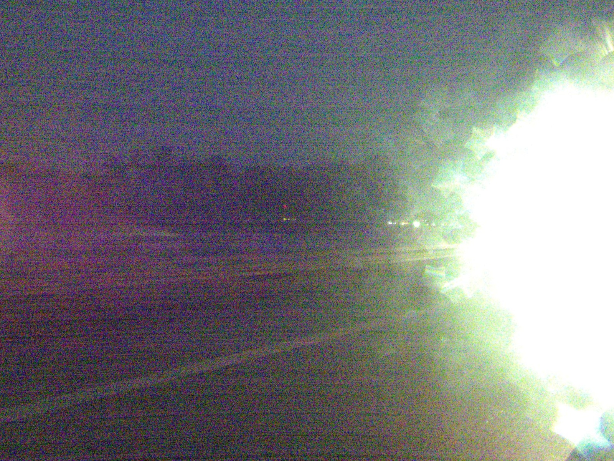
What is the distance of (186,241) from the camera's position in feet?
222

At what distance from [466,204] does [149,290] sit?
80.6 meters

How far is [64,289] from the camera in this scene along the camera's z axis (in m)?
6.86

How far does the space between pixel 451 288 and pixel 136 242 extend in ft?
192

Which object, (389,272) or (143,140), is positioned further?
(389,272)

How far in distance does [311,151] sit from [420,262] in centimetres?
1388

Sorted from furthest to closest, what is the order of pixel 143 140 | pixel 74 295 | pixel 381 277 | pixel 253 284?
pixel 381 277, pixel 253 284, pixel 74 295, pixel 143 140

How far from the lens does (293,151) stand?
219cm

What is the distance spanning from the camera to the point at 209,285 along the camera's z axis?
8721mm

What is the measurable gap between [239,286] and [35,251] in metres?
43.1

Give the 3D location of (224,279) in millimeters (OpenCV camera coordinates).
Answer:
(-1932, 1104, 8997)

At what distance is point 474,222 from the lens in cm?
3120

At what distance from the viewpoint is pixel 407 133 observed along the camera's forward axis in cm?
258

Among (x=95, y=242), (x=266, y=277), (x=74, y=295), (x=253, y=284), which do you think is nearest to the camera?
(x=74, y=295)

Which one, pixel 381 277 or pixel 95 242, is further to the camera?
pixel 95 242

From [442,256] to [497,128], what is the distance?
51.8ft

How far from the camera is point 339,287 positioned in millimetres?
10740

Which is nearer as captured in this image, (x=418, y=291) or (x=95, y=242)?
(x=418, y=291)

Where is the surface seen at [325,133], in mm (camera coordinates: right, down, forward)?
(121, -586, 2380)

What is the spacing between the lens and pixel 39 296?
23.1ft

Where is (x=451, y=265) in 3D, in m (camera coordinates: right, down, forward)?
(5.85, 1.35, 15.38)

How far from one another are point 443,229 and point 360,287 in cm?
2154

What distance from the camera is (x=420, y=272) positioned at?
13720 mm
